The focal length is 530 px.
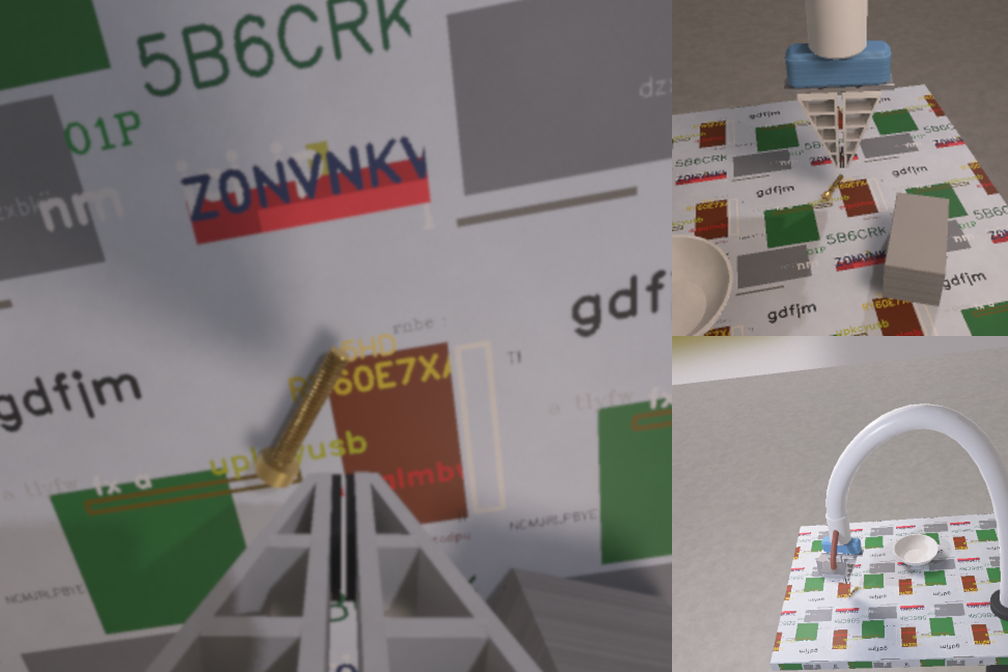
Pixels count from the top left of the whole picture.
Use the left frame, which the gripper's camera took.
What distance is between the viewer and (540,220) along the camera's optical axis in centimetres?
13.1

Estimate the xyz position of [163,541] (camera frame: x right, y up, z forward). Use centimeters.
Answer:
(-5.2, -6.2, 16.1)

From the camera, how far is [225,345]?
0.14 m

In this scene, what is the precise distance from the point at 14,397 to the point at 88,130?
0.246 feet

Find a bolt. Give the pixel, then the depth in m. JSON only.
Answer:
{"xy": [282, 457], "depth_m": 0.143}

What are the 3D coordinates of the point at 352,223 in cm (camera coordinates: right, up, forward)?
(0.4, 2.8, 13.1)

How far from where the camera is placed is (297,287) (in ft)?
0.45

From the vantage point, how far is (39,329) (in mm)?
140

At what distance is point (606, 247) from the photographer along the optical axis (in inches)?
5.23

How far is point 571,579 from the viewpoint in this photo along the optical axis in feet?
0.54

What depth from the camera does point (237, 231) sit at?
0.432 feet

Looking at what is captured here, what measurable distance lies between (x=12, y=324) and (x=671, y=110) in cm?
17.1

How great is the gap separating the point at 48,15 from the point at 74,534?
138 mm

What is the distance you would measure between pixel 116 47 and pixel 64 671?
19.1 cm

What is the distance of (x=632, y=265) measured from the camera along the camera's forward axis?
134 millimetres
